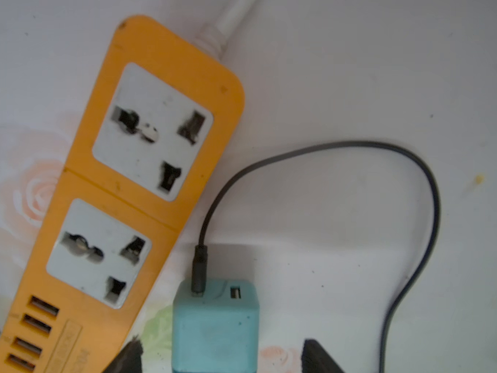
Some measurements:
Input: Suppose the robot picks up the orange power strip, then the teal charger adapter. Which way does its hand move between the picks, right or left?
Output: right
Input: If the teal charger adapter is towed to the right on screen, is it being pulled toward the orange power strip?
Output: no
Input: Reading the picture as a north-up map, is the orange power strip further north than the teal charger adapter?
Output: yes
